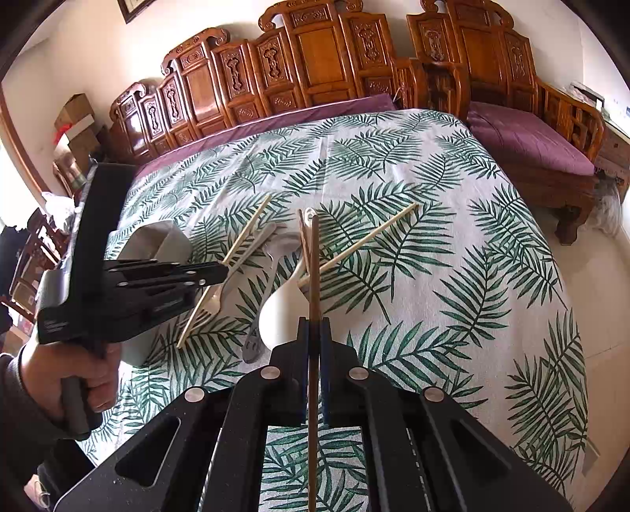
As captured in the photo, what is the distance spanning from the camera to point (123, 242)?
430 millimetres

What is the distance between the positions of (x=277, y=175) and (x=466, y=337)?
0.371 metres

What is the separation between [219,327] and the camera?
0.240 m

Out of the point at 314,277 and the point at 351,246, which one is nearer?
the point at 314,277

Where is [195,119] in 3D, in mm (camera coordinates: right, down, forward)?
(-714, -887, 1145)

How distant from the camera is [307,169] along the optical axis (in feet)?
1.276

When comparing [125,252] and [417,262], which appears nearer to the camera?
[417,262]

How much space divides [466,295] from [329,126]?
0.477 m

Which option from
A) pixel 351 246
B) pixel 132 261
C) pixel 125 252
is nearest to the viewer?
pixel 132 261

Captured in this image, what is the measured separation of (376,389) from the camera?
7.2 cm

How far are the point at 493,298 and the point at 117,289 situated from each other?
29.7cm

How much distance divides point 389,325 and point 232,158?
51.2 cm

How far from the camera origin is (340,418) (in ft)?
0.221

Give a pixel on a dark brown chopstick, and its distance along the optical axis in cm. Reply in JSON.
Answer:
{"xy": [314, 275], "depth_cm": 14.0}

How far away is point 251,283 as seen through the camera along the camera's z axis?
10.46 inches

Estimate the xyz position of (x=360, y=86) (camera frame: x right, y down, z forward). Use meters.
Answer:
(0.224, -0.851, 0.903)

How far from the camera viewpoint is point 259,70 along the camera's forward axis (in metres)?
0.923

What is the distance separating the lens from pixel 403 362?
17.6 centimetres

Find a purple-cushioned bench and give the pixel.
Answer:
[528,138]
